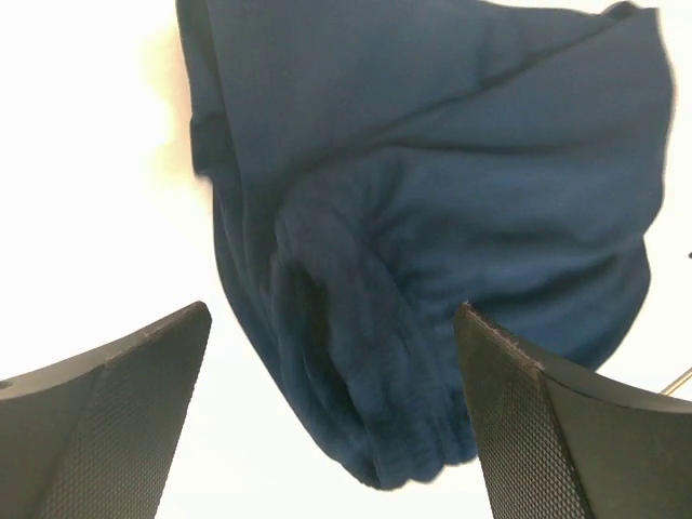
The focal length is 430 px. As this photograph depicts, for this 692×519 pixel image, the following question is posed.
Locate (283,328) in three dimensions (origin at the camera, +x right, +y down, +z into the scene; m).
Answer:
(-0.028, 0.029, 0.189)

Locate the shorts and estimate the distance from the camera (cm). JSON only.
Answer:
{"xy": [433, 195], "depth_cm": 19.8}

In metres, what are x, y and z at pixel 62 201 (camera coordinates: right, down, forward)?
(-0.108, -0.024, 0.160)

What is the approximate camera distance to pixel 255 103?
16.9 cm

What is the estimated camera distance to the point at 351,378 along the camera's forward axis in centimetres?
19.2

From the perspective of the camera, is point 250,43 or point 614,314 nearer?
point 250,43

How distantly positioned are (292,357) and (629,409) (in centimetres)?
15.2

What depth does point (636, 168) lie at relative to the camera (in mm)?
237

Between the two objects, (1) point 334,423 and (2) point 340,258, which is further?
(1) point 334,423

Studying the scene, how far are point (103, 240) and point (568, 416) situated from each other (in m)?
0.17

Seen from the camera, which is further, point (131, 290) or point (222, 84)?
point (131, 290)

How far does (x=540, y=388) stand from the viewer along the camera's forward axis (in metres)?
0.09

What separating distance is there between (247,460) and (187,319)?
0.15 m

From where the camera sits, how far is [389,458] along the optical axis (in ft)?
0.67

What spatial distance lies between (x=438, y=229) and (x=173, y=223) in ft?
0.39

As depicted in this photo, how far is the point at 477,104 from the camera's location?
197 millimetres

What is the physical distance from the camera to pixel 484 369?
11.8 centimetres

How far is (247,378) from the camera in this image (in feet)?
0.75
